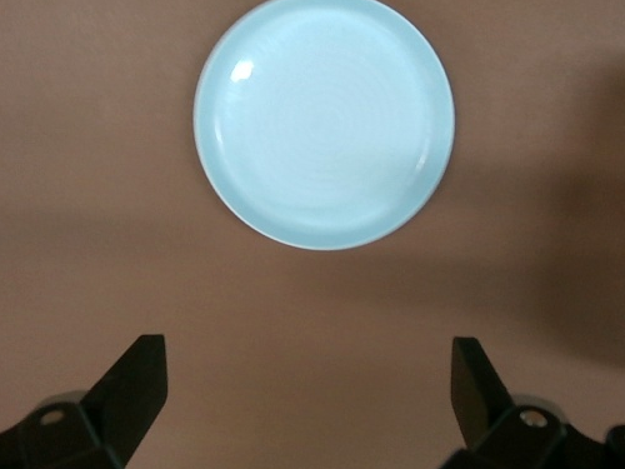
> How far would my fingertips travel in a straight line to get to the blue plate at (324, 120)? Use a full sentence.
Measured from the fingertips, the blue plate at (324, 120) is 8.9 inches away.
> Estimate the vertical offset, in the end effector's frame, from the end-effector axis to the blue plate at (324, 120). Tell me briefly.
You'd move 3.5 inches up.
